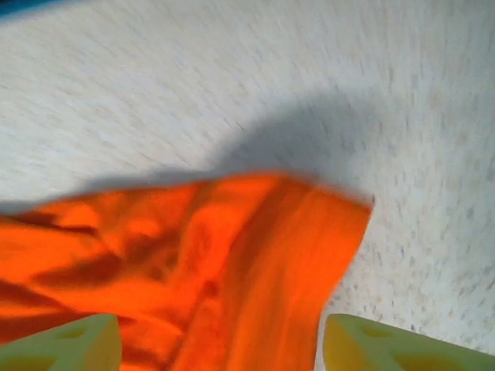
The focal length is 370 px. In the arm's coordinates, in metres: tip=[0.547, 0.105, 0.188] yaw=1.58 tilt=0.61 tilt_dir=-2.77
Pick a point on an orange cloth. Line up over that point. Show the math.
Orange cloth: pixel (217, 273)
Spot straight below the gripper: (275, 272)
Offset right in the picture ≈ -0.043 m
Offset up in the picture ≈ -0.004 m
Picture right, in the arm's axes = (cos(yaw), sin(yaw)) = (cos(1.58), sin(1.58)) = (-0.009, 1.000)
Picture up, in the arm's axes = (-sin(yaw), cos(yaw)) = (-1.000, -0.009)
Move = offset right × picture right + offset up × picture up = -0.043 × (-0.009, 1.000) + (-0.004) × (-1.000, -0.009) = (0.004, -0.043) m
Target = tip + move = (0.547, 0.105) + (0.004, -0.043) = (0.551, 0.062) m
Length of the move = √(0.004² + (-0.043)²) = 0.043 m
Lined up to begin with (within 0.02 m)? 0.043 ≥ 0.02, so no
